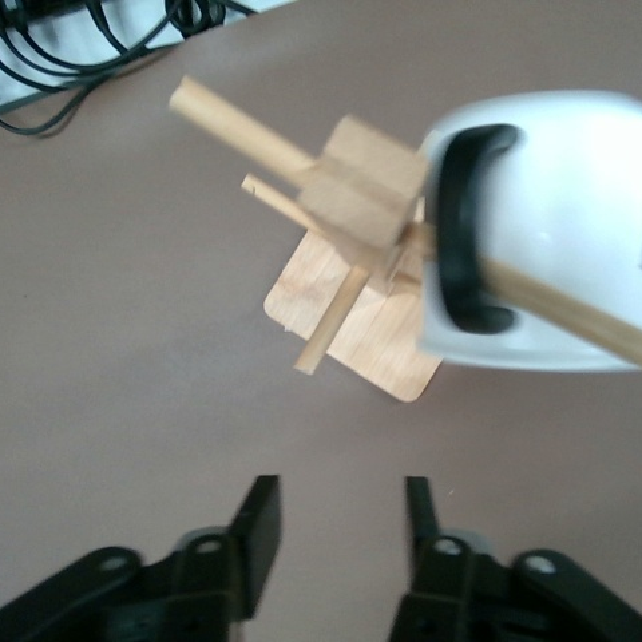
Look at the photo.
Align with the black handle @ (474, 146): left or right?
right

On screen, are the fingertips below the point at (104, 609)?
no

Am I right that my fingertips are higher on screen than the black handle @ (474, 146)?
no

